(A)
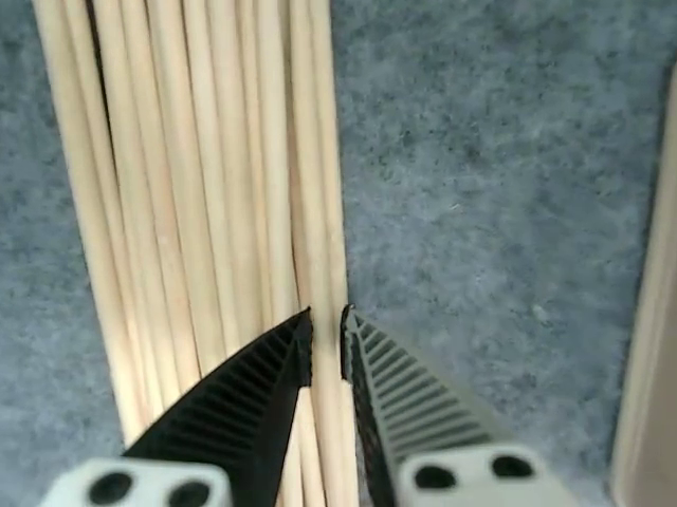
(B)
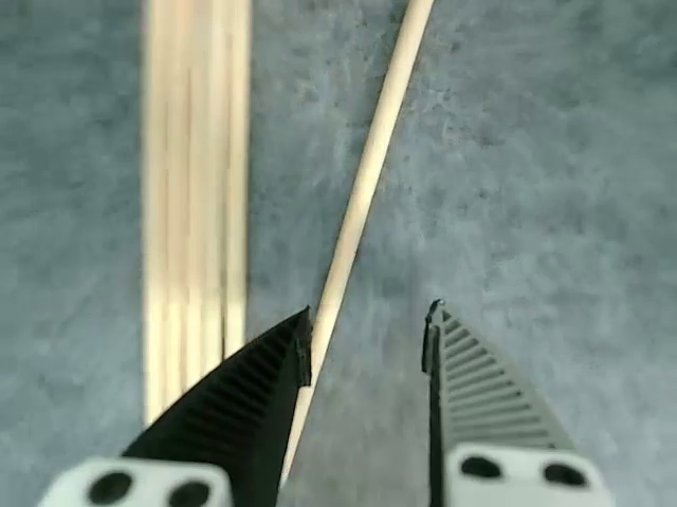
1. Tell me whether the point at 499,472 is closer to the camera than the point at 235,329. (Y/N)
Y
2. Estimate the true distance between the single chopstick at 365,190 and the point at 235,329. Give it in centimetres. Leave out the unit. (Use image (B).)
5.6
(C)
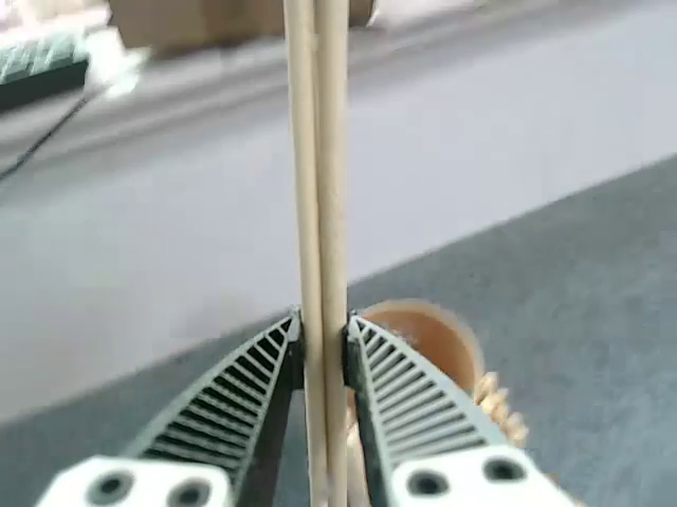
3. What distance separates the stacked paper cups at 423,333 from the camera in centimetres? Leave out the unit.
25.5
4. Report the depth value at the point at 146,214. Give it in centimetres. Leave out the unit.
39.7
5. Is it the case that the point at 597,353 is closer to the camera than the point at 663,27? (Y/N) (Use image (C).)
Y
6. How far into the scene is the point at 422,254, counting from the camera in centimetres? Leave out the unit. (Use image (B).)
13.1
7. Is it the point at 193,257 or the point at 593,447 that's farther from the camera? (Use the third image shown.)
point at 193,257
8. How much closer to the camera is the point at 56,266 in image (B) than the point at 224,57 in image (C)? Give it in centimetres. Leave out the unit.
19.3
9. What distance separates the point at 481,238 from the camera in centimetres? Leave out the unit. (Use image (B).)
12.9
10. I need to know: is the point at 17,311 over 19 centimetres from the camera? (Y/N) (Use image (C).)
Y
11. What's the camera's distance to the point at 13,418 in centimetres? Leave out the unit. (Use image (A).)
14.3
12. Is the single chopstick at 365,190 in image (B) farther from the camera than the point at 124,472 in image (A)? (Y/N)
Y
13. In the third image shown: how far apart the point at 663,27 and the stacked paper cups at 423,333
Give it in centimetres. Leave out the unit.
46.7
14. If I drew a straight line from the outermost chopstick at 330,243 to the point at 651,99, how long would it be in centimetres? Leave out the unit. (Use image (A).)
8.3
